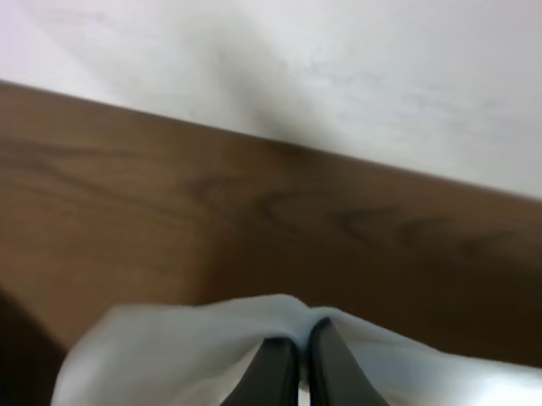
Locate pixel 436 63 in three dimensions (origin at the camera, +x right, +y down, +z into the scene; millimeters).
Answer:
(174, -147, 370)

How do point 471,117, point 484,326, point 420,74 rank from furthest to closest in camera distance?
point 484,326, point 471,117, point 420,74

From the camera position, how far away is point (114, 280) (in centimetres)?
42.4

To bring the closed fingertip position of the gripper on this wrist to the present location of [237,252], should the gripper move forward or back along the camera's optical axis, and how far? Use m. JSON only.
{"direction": "forward", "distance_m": 0.365}

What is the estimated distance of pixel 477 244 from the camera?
0.517 meters

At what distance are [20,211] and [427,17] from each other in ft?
1.576

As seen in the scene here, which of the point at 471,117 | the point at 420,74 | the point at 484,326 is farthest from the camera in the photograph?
the point at 484,326

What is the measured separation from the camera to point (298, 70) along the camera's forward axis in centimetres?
40.8

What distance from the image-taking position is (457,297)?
47.7 centimetres

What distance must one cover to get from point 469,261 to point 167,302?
40.9 cm

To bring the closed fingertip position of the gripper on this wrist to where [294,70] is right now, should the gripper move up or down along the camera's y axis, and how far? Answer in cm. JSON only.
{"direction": "up", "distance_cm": 18.2}

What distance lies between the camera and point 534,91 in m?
0.377

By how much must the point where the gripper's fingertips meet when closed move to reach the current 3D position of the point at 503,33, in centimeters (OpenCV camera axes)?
(21.3, -19.6, 23.3)

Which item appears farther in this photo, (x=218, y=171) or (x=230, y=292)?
(x=218, y=171)

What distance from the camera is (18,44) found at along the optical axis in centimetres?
44.4

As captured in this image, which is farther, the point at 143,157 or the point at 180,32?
the point at 143,157

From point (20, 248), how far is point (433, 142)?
0.512 meters

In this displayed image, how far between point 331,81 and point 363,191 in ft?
0.578

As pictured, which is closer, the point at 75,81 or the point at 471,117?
the point at 471,117

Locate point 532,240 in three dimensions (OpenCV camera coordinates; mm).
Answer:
(409, 59, 536)

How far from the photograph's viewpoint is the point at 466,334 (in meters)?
0.457

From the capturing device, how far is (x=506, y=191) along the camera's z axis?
1.812ft

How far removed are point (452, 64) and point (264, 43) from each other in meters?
0.198

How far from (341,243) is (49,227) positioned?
1.149 ft

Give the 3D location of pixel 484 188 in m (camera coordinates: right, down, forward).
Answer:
(0.344, -0.023, 0.558)

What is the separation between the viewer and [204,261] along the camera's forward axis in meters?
0.449

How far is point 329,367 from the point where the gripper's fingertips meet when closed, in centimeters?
3.0
